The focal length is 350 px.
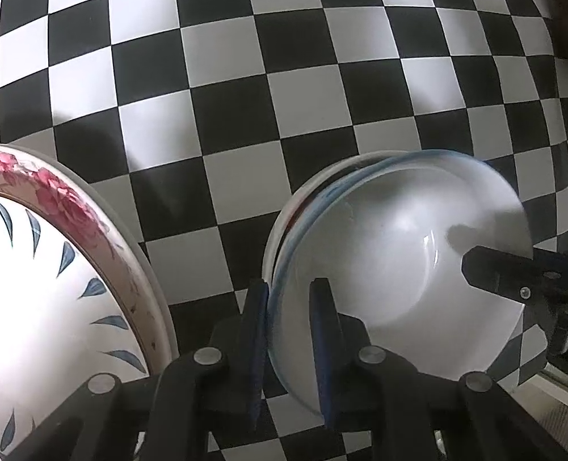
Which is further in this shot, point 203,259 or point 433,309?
point 203,259

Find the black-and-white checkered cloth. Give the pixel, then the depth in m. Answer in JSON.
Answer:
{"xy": [228, 38], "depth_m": 0.176}

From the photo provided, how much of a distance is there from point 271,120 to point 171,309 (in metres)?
0.122

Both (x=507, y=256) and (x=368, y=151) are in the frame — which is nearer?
(x=507, y=256)

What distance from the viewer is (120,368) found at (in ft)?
0.529

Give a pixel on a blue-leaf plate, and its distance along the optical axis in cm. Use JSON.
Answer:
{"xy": [19, 312], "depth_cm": 15.6}

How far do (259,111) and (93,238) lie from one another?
0.110 meters

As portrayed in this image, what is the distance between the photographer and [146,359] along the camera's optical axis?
144 millimetres

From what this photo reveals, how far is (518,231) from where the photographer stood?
0.131 meters

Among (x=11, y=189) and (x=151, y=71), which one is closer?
(x=11, y=189)

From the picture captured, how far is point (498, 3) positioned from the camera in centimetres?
20.3

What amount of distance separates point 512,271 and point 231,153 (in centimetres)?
15.1

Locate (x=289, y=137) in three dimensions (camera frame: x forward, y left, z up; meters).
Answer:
(0.190, -0.003, 0.052)

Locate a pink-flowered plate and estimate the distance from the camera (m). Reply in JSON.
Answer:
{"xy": [58, 186], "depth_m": 0.133}

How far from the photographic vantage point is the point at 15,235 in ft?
0.469

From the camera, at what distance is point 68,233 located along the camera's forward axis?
132 millimetres

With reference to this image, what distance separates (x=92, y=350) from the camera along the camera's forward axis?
0.162 m

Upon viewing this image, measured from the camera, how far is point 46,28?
0.503 ft

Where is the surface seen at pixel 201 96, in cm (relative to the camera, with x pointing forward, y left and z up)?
(17.8, 4.6, 7.3)
